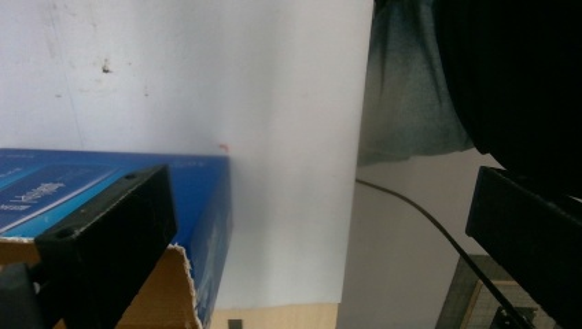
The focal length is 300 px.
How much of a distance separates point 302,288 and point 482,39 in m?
0.37

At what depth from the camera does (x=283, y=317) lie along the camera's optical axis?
42.0 cm

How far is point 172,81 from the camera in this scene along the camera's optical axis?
0.30 metres

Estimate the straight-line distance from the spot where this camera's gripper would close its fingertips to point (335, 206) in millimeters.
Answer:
248

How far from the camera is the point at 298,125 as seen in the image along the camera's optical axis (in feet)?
1.04

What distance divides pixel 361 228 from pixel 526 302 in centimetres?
86.8

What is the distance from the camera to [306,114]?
31.4 cm

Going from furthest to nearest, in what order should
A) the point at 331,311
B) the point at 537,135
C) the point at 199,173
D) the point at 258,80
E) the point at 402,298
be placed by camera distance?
the point at 402,298, the point at 331,311, the point at 537,135, the point at 258,80, the point at 199,173

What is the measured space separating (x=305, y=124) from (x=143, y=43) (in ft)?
0.58

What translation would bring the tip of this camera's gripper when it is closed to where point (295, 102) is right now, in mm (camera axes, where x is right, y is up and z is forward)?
(-5, 73, 196)

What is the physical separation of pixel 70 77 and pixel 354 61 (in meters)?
0.28

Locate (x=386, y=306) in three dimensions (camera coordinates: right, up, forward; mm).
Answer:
(414, -617, 1291)

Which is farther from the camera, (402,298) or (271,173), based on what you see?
(402,298)

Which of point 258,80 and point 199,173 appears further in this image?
point 258,80

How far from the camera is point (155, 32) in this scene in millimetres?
281

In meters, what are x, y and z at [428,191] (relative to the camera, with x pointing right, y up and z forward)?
(0.505, -0.097, 1.091)

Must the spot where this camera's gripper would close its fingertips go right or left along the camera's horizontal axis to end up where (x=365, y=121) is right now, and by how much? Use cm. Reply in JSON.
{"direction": "right", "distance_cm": 9.2}

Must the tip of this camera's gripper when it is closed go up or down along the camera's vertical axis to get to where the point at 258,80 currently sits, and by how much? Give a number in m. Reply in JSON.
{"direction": "up", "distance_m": 0.093}

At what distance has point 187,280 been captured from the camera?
18.9 cm

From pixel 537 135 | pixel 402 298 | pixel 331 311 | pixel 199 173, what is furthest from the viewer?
pixel 402 298

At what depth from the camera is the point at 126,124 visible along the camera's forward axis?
0.31m

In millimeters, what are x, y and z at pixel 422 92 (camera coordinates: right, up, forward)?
(170, 94, 385)

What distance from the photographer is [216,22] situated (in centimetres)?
28.0

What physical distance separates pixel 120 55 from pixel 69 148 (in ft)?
0.39

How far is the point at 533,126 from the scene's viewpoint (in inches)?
12.64

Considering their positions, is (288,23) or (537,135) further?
(537,135)

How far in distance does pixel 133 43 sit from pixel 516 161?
1.465ft
